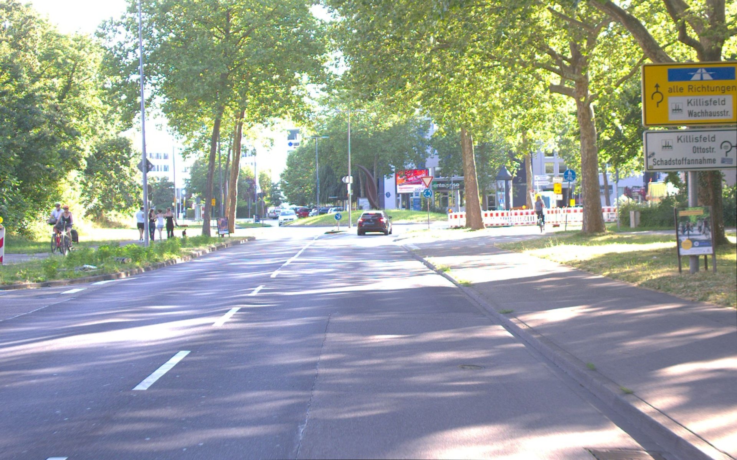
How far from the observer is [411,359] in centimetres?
1320

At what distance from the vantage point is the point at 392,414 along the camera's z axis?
964 centimetres

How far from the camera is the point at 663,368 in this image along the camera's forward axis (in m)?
11.9

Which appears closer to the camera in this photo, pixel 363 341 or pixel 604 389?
pixel 604 389

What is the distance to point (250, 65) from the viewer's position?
62.4 m

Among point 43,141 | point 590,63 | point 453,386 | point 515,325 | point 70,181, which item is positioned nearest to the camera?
point 453,386

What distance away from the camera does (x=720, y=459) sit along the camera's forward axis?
24.9 ft

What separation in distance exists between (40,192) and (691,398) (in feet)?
209

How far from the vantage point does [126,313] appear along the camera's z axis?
19.4 metres

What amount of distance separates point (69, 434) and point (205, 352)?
201 inches

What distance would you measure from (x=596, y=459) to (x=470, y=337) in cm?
767

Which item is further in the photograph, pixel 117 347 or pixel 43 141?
pixel 43 141

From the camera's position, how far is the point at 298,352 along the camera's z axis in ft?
45.3

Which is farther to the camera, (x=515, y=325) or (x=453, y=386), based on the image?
(x=515, y=325)

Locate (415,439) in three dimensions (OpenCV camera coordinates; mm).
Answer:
(324, 1400, 8652)

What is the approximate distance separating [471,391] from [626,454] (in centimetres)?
289

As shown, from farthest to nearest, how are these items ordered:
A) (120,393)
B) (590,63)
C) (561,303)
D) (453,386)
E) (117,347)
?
(590,63) > (561,303) > (117,347) > (453,386) > (120,393)

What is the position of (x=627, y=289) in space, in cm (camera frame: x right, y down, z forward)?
(452, 110, 2270)

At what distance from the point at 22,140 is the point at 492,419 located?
62.3m

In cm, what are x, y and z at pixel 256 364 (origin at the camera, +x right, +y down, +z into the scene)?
(-104, 132, 1251)

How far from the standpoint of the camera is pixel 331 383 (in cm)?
1126

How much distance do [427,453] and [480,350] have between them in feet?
20.2

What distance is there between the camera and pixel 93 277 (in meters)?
29.3
